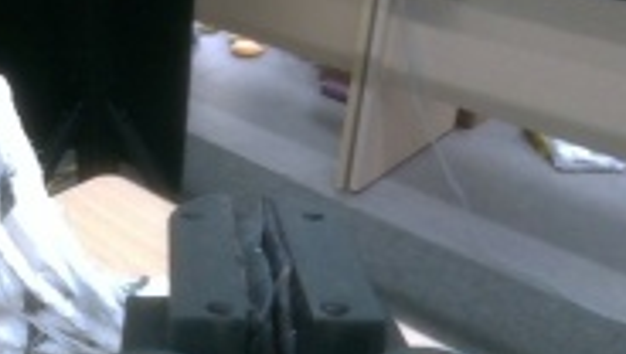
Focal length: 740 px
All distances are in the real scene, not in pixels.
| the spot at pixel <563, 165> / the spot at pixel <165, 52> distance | 1.22 m. |
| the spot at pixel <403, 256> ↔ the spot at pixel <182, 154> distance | 0.56 m. |
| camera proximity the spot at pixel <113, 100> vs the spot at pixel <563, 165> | The spot at pixel <113, 100>. |
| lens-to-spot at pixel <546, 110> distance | 1.67 m. |
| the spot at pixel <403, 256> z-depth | 1.78 m. |
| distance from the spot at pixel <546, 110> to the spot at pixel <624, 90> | 0.16 m. |
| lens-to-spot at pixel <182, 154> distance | 1.71 m. |
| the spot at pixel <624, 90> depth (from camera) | 1.57 m. |
